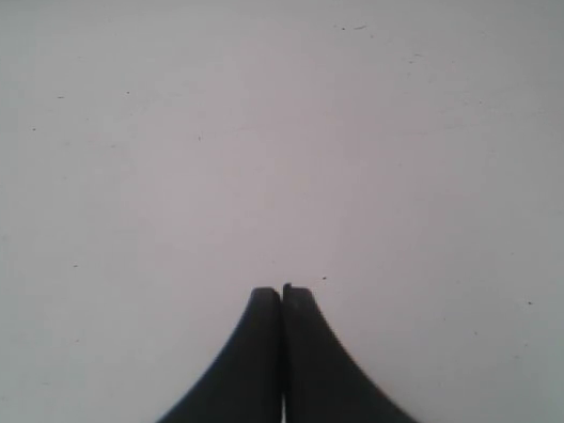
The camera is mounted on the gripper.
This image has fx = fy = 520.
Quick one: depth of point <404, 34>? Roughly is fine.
384 mm

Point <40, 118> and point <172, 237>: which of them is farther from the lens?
Point <40, 118>

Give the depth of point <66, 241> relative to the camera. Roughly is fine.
259 mm

